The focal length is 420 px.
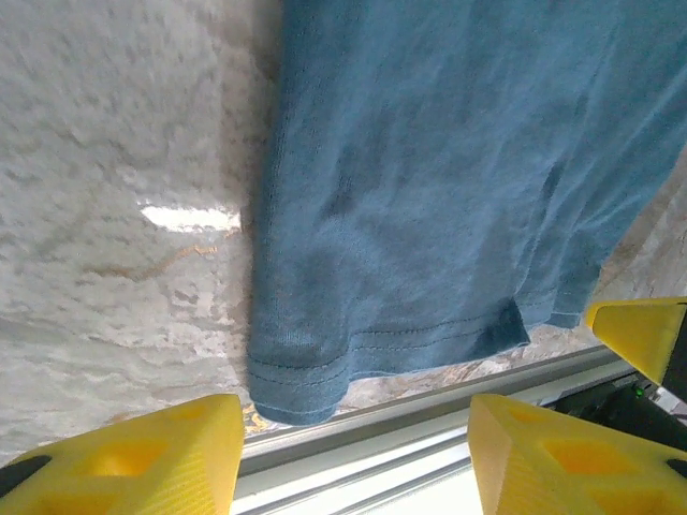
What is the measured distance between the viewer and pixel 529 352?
9.73 inches

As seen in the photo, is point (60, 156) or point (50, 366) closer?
point (60, 156)

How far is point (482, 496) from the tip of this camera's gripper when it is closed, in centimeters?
3.0

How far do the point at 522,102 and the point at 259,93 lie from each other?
90mm

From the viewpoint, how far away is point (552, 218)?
17.6 cm

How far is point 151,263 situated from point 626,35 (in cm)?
17.0

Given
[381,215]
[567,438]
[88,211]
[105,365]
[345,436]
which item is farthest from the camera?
[345,436]

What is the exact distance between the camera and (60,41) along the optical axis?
0.074 m

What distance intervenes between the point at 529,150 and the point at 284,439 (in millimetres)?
144

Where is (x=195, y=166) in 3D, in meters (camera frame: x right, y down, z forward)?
(-0.035, -0.021, 0.097)

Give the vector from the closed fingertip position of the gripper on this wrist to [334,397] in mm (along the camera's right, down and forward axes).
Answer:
(-6, 12, 48)

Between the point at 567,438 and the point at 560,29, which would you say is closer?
the point at 567,438

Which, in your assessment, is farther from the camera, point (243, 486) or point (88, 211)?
point (243, 486)

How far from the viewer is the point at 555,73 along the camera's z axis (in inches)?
5.41

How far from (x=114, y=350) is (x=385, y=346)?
89 millimetres

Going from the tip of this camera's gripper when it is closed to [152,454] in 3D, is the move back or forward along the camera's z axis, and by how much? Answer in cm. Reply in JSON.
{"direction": "back", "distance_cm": 2.2}

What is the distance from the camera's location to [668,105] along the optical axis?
0.178 metres

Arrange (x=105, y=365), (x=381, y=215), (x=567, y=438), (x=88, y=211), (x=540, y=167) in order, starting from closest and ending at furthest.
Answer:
(x=567, y=438)
(x=88, y=211)
(x=105, y=365)
(x=381, y=215)
(x=540, y=167)

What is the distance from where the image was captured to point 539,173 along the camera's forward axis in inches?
6.10

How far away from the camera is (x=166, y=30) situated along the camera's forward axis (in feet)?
0.265

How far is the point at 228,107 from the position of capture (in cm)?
9.4

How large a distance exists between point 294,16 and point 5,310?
0.294ft

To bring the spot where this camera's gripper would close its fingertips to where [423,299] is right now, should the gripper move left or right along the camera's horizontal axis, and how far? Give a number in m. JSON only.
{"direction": "right", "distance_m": 0.027}

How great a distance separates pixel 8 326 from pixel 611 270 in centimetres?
28.0

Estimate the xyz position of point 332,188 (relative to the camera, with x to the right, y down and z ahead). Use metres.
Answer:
(-0.005, -0.020, 0.118)

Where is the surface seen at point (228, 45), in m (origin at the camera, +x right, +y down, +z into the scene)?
(-0.025, -0.045, 0.088)

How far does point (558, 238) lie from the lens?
18.7 centimetres
